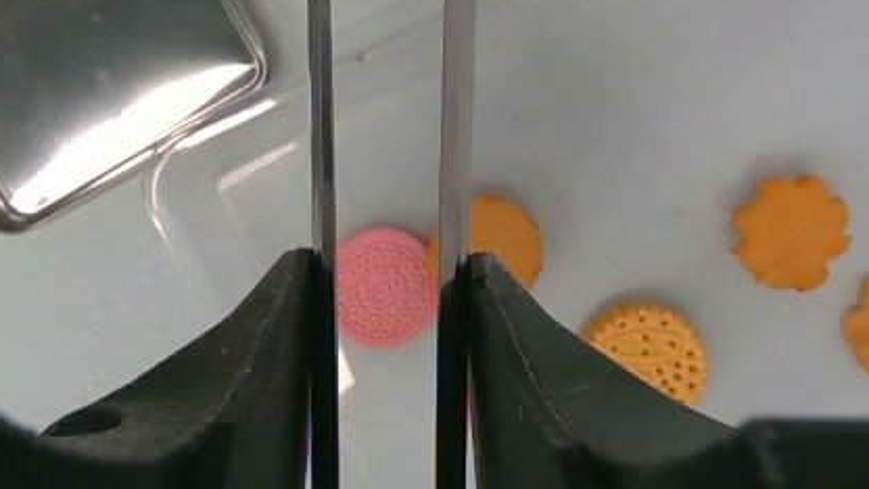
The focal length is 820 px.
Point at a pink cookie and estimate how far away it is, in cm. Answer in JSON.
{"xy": [385, 287], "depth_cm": 29.8}
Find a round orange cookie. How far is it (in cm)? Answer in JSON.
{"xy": [650, 339], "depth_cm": 29.8}
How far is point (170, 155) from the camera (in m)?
0.300
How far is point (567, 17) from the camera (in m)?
0.300
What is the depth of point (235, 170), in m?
0.301
